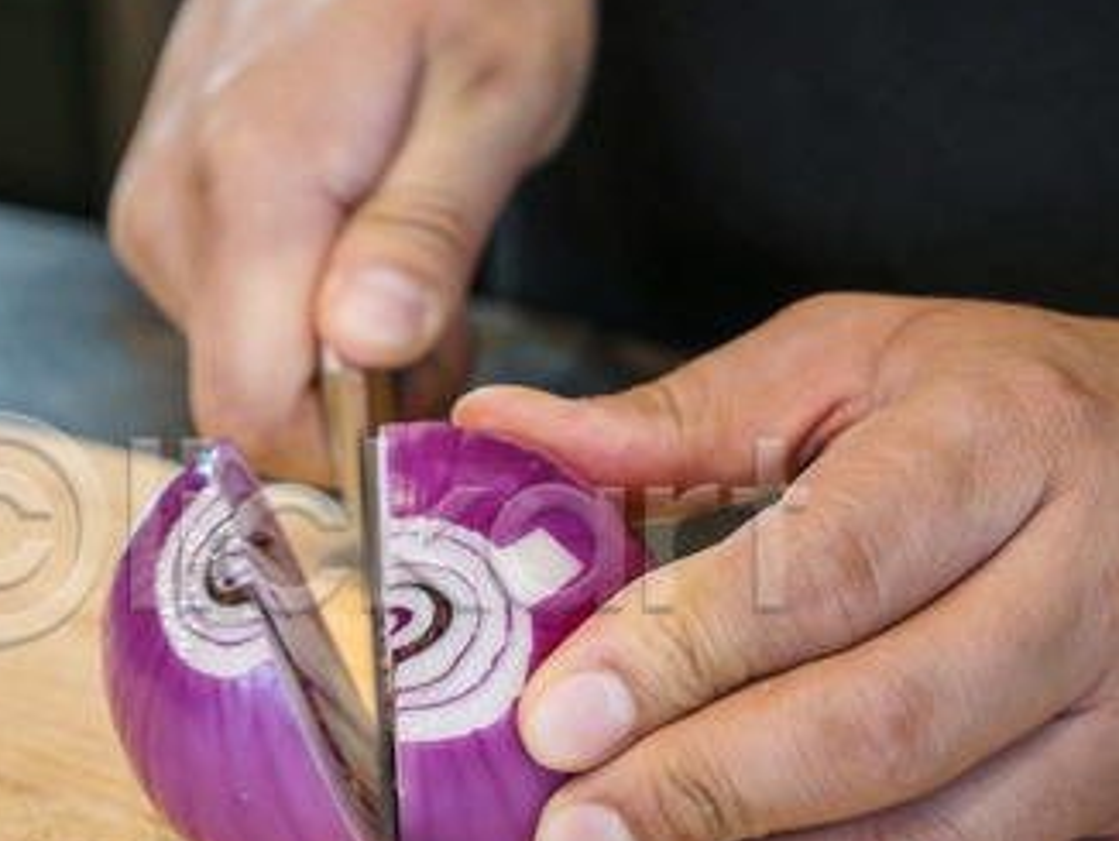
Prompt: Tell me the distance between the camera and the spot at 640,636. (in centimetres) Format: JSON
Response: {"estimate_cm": 41.2}

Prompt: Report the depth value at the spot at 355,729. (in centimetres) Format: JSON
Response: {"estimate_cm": 45.5}

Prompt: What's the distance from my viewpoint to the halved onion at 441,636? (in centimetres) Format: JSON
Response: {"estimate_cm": 43.3}

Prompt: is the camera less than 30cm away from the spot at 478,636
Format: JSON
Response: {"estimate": false}

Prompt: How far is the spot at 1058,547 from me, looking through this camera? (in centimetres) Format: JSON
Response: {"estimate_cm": 41.4}

